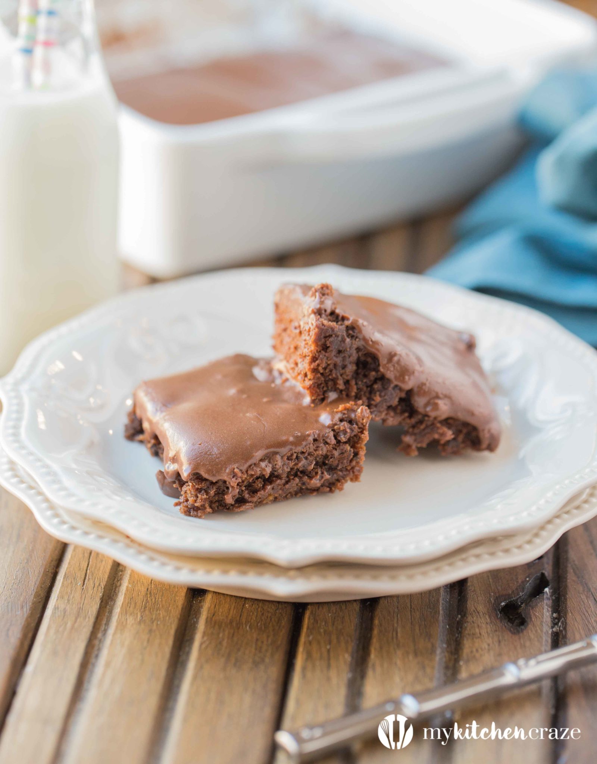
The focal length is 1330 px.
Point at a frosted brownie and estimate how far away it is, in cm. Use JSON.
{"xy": [244, 437], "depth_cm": 43.3}
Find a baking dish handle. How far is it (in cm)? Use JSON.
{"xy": [383, 128], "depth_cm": 57.3}
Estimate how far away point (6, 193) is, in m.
0.502
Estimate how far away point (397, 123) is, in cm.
57.7
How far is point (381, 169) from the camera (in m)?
0.604
